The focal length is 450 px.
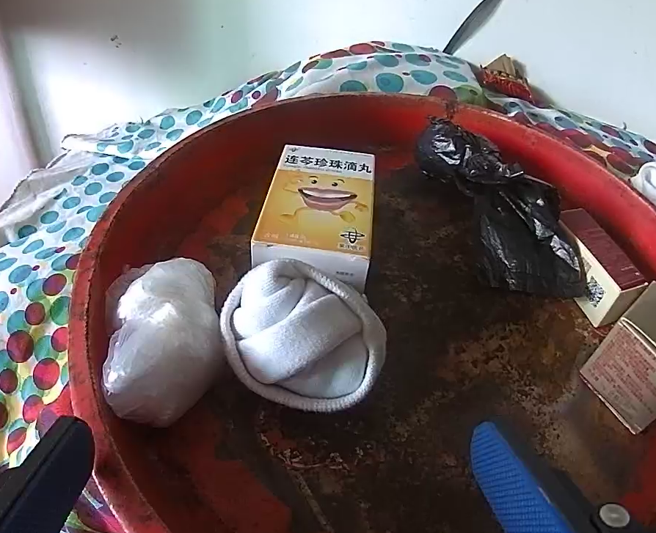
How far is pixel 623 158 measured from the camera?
37.4 centimetres

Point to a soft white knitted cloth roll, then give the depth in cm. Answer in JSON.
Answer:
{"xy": [302, 339], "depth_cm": 13.8}

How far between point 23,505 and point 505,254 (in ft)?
0.716

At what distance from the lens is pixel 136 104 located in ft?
1.997

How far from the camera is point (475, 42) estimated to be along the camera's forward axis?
0.436m

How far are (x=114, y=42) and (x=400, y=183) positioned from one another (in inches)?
20.17

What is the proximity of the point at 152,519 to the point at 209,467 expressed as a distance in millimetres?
50

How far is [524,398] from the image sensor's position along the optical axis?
0.177 metres

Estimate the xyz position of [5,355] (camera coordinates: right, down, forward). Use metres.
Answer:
(-0.255, 0.069, 0.287)

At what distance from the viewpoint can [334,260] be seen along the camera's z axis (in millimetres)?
187

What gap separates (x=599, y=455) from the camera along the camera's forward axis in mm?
157

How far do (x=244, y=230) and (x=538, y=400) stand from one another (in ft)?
0.553

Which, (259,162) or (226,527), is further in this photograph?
(259,162)

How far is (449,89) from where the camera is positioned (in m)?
0.373

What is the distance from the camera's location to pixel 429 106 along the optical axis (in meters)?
0.298

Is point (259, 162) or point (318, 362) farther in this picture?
point (259, 162)

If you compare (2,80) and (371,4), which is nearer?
(371,4)

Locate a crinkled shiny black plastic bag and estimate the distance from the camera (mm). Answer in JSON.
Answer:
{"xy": [513, 218], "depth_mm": 226}

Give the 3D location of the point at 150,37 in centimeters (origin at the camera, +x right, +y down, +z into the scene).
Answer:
(-23.4, -31.8, 52.8)
